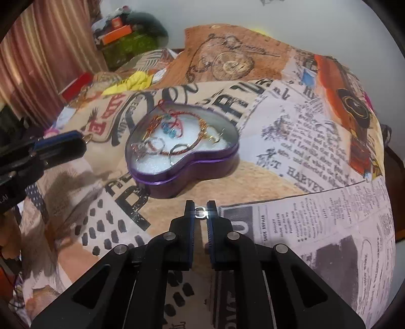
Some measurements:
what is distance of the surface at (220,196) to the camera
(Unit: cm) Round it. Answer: The camera is 13 centimeters from the surface at (220,196).
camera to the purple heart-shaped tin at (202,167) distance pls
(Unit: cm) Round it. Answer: The purple heart-shaped tin at (202,167) sits about 13 centimeters away.
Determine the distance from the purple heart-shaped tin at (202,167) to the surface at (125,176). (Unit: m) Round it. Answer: Straight line: 0.08 meters.
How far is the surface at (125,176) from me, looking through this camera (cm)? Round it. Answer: The camera is 15 centimeters from the surface at (125,176).
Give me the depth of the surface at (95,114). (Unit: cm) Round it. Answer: The depth is 24 centimeters.
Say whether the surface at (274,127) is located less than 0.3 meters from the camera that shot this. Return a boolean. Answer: true
